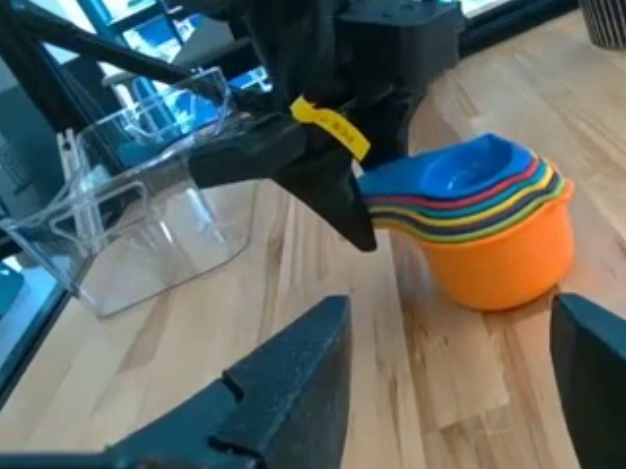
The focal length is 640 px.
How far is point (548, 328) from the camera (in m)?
0.320
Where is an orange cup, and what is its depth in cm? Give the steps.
Location: (497, 269)
Endpoints: (440, 285), (571, 232)
Size in the image = √((571 − 440)² + (285 − 232)²) = 141 px
Physical size ≈ 7.5 cm
Depth = focal length × physical size ÷ size in the image = 640 × 7.5 ÷ 141 = 34.0 cm
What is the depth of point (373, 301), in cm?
40.0
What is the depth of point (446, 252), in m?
0.332
